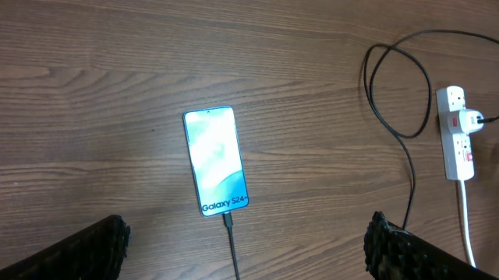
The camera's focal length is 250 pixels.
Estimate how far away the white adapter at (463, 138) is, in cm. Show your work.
Real size ≈ 20.4 cm
Endpoints: (457, 87), (468, 178)
Size in the image = √((468 - 457)² + (178 - 87)²) = 92 px
Distance = focal length × real size / size in the image = 250 × 20.4 / 92 = 55.4 cm
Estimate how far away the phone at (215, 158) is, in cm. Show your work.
Real size ≈ 15.6 cm
Endpoints: (207, 109), (225, 211)
Size in the image = √((225 - 207)² + (211 - 109)²) = 104 px
Distance = focal length × real size / size in the image = 250 × 15.6 / 104 = 37.5 cm
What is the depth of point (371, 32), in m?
0.517
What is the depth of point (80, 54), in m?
0.337
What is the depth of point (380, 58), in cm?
51.9
